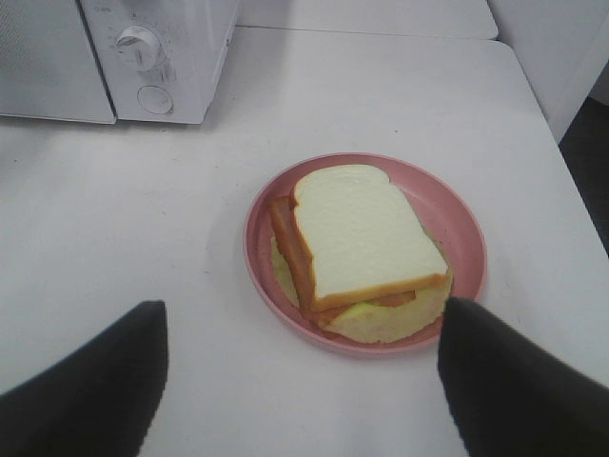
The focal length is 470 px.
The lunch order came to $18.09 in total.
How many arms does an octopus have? An octopus has eight arms.
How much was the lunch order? The lunch order was $18.09.
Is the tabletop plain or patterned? Plain white
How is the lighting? Bright and even
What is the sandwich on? The sandwich is on a round pink plate.
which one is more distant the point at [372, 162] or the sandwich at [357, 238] The point at [372, 162]
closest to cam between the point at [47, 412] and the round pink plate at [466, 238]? The point at [47, 412]
